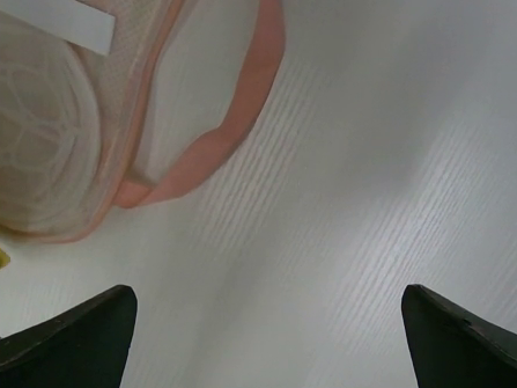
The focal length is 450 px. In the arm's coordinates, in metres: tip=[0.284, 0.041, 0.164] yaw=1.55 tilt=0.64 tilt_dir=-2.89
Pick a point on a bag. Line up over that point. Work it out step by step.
Bag: at (38, 44)
Where the gripper would land: (316, 207)
Offset right in the picture ≈ -0.181 m
Offset up in the picture ≈ 0.101 m
Picture right, in the arm's axes = (cos(yaw), sin(yaw)) = (cos(1.55), sin(1.55)) = (0.021, 1.000)
Picture up, in the arm's axes = (-sin(yaw), cos(yaw)) = (-1.000, 0.021)
Move = offset right × picture right + offset up × picture up = -0.181 × (0.021, 1.000) + 0.101 × (-1.000, 0.021) = (-0.105, -0.179) m
Goal = tip + move = (0.284, 0.041) + (-0.105, -0.179) = (0.179, -0.138) m
Distance to move = √((-0.105)² + (-0.179)²) = 0.208 m
Lined up already (within 0.02 m)? 0.208 ≥ 0.02, so no
